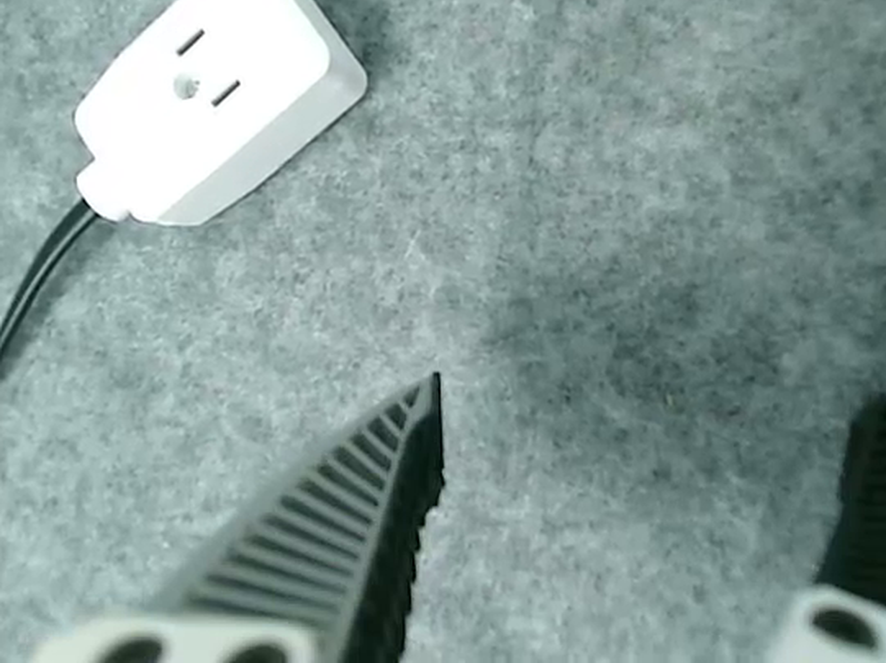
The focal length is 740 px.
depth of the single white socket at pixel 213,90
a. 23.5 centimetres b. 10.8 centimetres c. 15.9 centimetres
b
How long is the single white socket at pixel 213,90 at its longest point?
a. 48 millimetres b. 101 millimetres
a
